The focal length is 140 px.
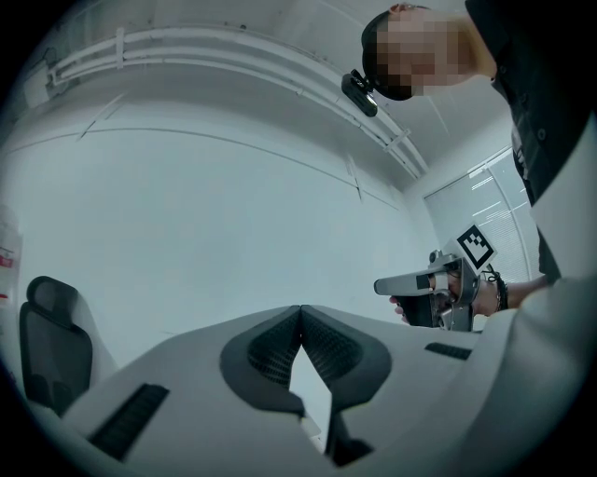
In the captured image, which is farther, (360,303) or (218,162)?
(360,303)

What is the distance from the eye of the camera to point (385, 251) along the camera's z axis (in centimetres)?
116.0

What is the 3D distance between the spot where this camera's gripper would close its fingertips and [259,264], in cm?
54.0

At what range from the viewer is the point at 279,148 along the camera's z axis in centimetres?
95.7

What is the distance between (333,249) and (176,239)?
2.676ft

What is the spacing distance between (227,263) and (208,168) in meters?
0.530

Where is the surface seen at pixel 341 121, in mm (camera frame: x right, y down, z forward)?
(584, -1596, 1555)

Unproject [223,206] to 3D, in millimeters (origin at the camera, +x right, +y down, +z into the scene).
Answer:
(-363, -152, 620)

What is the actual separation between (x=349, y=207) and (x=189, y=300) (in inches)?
46.14

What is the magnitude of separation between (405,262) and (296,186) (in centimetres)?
138.5

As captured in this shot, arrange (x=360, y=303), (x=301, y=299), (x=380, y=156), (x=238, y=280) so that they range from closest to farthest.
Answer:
(x=238, y=280) → (x=301, y=299) → (x=360, y=303) → (x=380, y=156)

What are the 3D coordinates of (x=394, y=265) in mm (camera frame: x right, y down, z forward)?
(892, 255, 1165)

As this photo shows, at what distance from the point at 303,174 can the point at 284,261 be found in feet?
2.160

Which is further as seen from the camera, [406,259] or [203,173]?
[406,259]

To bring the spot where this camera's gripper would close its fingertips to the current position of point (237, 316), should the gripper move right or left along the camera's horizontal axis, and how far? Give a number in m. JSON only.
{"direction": "left", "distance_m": 0.253}

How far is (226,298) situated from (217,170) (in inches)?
25.53

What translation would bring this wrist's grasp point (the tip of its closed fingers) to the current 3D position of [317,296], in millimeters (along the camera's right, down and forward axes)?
(88, 250, 580)

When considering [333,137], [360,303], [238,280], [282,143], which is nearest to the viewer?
[238,280]

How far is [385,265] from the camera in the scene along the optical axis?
3.551 ft

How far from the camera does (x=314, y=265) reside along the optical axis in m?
0.750

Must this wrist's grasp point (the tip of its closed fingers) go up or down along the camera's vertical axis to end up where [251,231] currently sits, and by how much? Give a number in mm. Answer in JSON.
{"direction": "up", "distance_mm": 84}

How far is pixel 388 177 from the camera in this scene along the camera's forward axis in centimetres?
204.4

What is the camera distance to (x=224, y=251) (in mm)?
558

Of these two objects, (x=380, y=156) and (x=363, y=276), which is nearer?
(x=363, y=276)

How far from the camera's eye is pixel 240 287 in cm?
54.0

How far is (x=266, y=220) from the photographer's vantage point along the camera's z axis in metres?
0.707

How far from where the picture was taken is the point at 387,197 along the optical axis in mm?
1627
